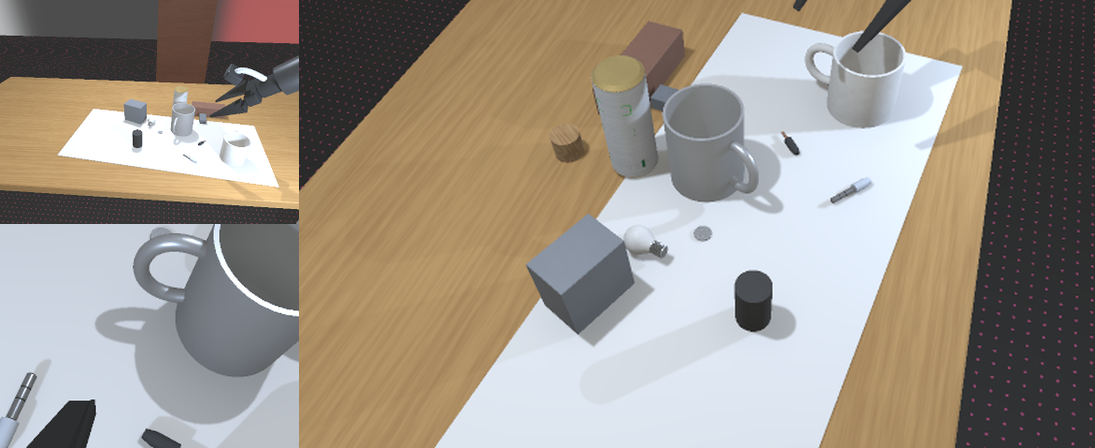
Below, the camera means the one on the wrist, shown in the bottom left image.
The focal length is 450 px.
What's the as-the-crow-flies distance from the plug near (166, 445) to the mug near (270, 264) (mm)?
Straight line: 142 millimetres.

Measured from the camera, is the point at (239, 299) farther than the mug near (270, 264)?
No

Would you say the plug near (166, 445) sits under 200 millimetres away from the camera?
No

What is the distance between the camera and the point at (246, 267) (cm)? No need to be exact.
Looks like 32 centimetres.

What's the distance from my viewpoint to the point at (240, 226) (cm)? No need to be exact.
Approximately 28 centimetres.

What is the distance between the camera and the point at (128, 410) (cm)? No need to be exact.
The depth is 28 centimetres.

